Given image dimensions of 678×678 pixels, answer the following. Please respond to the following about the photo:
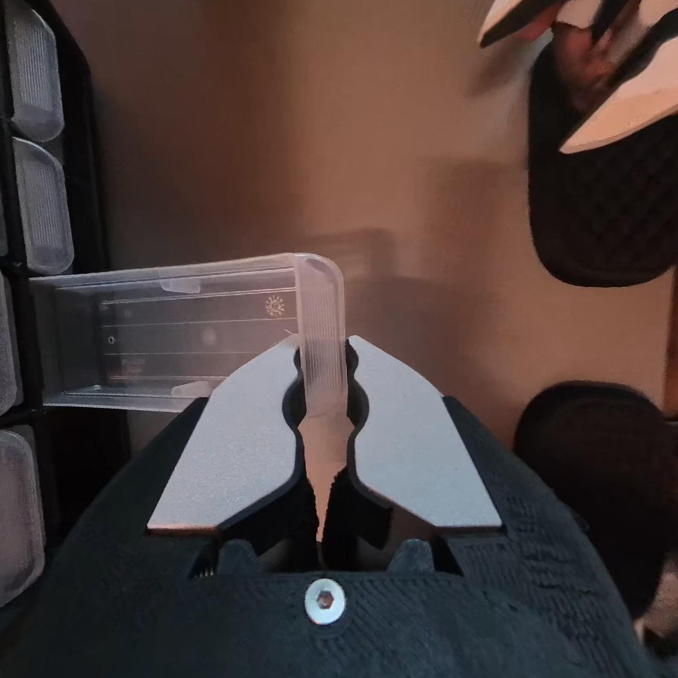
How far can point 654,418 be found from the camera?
0.26m

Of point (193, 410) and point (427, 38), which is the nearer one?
point (193, 410)

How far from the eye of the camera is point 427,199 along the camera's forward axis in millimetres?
253

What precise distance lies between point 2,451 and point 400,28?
12.86 inches

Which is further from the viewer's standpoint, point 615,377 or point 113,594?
point 615,377

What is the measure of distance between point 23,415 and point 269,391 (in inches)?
4.61

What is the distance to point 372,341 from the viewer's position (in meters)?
0.24

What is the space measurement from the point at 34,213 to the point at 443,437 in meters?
0.19

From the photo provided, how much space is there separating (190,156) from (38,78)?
7.6 cm

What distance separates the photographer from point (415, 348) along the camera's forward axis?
0.24 m

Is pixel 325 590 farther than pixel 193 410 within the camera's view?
No

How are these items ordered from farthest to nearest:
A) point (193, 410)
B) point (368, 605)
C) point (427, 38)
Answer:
1. point (427, 38)
2. point (193, 410)
3. point (368, 605)

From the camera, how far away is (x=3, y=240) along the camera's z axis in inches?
5.41

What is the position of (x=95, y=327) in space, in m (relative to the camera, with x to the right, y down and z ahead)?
(-0.120, -0.004, 0.165)

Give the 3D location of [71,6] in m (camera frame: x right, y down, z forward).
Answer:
(-0.157, -0.193, 0.213)

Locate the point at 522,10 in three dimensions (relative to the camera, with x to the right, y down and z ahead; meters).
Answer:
(0.077, -0.136, 0.159)

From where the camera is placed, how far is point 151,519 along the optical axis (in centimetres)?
6.1

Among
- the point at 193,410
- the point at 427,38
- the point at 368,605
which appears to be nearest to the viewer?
the point at 368,605

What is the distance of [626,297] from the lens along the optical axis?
11.08 inches

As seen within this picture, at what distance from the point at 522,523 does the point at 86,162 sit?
0.25 meters

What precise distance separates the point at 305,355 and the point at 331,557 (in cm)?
17.9

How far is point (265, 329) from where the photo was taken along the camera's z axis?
0.504 feet

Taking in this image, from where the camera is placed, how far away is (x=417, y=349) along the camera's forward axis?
0.24 metres
